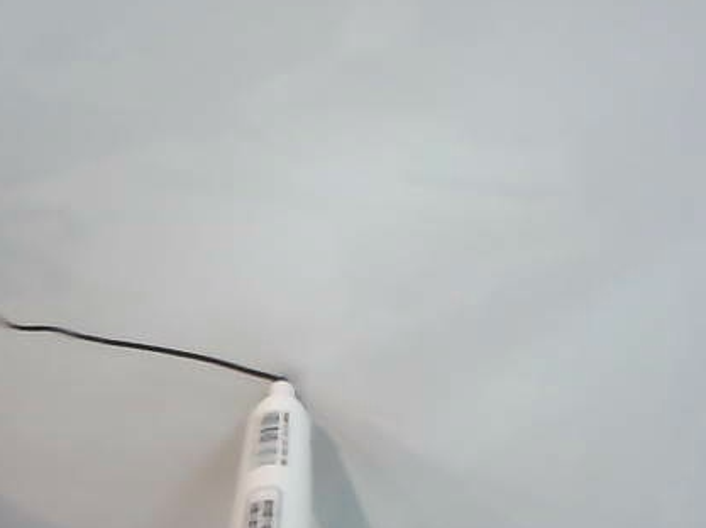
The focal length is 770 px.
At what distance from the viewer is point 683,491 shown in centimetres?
15.8

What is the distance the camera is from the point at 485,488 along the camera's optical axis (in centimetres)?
18.4

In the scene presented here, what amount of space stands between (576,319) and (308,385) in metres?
0.076

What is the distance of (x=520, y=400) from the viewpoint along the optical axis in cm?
17.1

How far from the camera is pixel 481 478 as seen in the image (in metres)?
0.183

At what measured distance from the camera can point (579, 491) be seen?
0.171 metres

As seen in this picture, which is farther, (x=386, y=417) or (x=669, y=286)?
(x=386, y=417)

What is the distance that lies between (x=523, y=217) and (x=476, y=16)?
0.039m

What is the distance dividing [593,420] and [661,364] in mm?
20

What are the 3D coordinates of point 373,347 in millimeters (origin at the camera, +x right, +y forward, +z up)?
(5, 188, -21)

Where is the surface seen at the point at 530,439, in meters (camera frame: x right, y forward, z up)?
(0.040, 0.172, -0.039)

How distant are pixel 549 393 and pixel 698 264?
0.137 ft

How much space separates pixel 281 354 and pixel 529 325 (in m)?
0.070

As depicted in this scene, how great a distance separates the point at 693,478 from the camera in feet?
0.510

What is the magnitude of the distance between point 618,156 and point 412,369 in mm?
69

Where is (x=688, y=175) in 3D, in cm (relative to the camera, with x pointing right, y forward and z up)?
(5.8, 13.8, 1.5)

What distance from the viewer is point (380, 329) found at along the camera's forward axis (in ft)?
0.605

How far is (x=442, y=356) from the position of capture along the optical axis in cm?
17.7

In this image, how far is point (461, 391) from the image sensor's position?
7.01 inches
